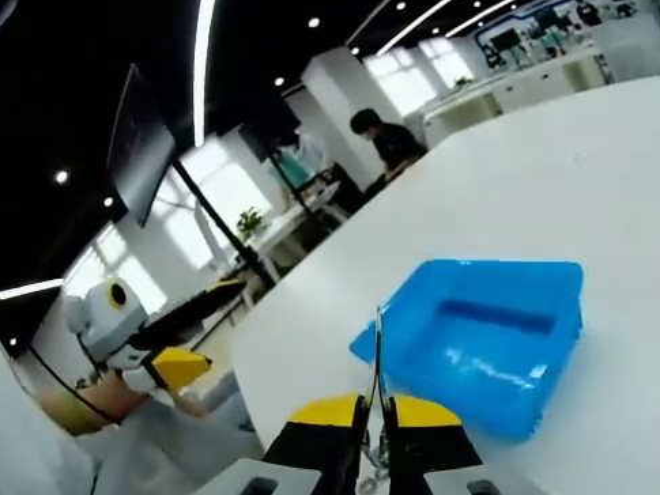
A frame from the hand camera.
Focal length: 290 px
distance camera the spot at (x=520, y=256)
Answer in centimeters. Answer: 26.0 cm, roughly.
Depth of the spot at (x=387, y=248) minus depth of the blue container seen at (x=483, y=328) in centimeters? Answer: Close to 30.6 cm.
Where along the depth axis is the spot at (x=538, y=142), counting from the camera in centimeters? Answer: Its depth is about 46.6 cm.
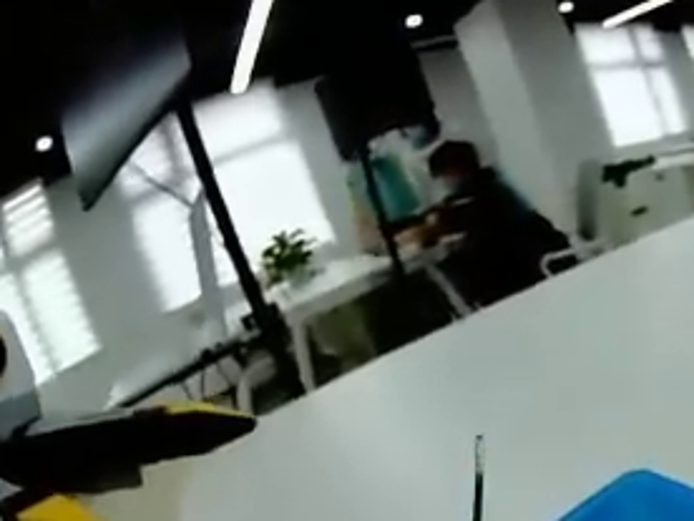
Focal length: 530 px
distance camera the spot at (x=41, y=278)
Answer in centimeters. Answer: 385.2 cm, roughly.
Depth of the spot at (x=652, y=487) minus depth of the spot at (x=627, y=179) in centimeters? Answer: Close to -291.1 cm.
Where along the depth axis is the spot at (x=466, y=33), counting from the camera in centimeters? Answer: Its depth is about 404.1 cm.
